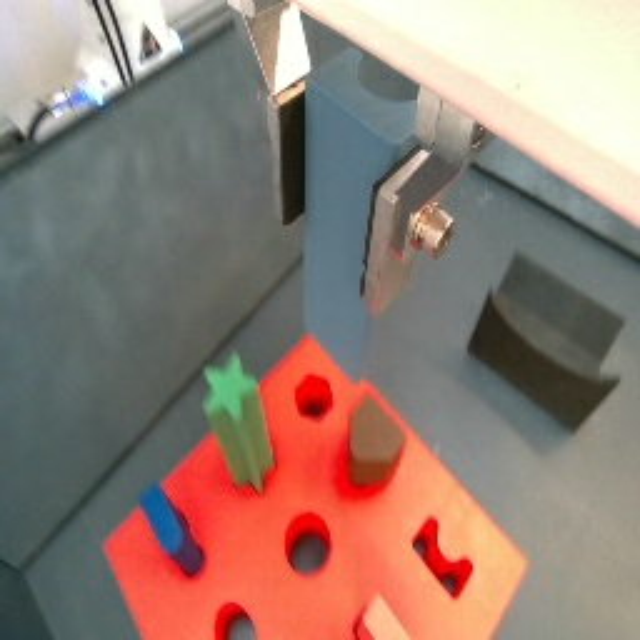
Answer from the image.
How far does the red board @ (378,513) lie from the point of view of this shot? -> 31.0 centimeters.
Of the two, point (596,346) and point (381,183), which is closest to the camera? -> Point (381,183).
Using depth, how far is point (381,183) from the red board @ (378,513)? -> 24.5 centimeters.
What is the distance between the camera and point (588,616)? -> 31.8 centimeters.
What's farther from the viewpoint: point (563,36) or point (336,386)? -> Point (336,386).
